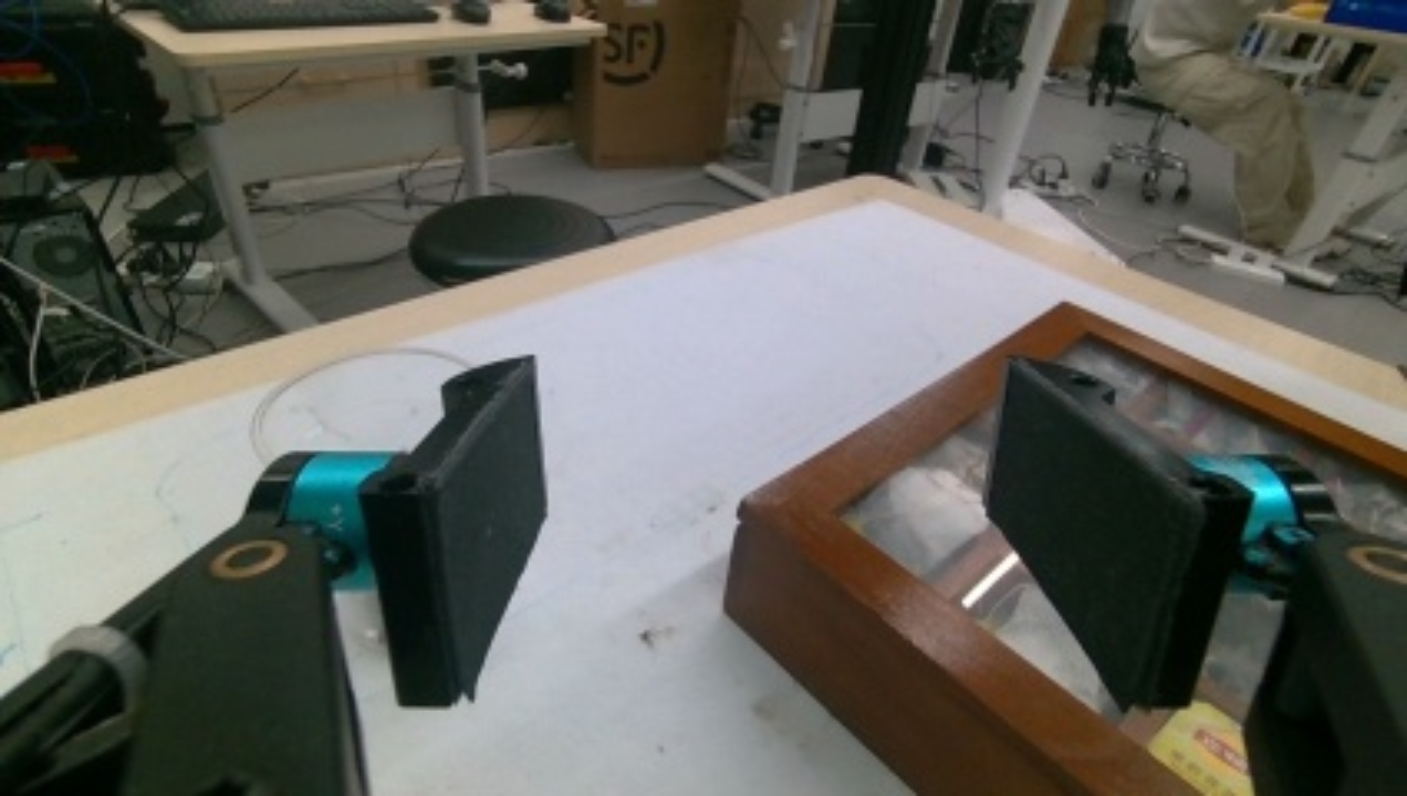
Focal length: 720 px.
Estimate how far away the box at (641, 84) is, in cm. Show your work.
True span ≈ 55.5 cm
Edge pixels: (575, 84), (728, 84)
Span in pixels = 728 - 575 = 153 px
Distance from the camera = focal length * true span / span in pixels = 720 * 55.5 / 153 = 261.2 cm
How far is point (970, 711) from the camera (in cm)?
20.4
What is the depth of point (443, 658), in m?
0.077
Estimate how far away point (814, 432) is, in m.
0.387
